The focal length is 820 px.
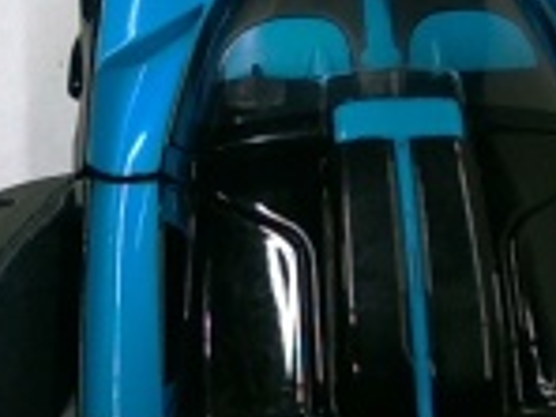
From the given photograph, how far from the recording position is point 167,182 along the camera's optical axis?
7.4cm

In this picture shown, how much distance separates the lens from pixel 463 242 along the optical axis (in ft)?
0.23

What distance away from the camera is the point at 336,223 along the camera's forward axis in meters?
0.07

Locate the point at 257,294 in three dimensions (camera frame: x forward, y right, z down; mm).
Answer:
(72, -2, 7)

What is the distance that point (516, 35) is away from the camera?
7.5cm

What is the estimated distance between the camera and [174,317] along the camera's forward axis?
7.2 cm

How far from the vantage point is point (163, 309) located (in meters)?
0.07

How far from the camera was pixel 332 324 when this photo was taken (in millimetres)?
69

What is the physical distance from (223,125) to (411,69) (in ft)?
0.06

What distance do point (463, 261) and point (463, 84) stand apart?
1.6 cm

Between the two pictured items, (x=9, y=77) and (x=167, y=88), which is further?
(x=9, y=77)

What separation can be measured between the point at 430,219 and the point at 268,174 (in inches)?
0.58

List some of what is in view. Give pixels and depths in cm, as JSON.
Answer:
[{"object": "glossy blue-and-black toy car", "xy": [381, 178], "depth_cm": 7.0}]

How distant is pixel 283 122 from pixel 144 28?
16mm

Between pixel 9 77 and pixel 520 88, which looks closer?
pixel 520 88

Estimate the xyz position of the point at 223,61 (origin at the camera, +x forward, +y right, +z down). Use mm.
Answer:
(76, -5, -14)

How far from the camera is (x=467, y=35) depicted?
0.07m
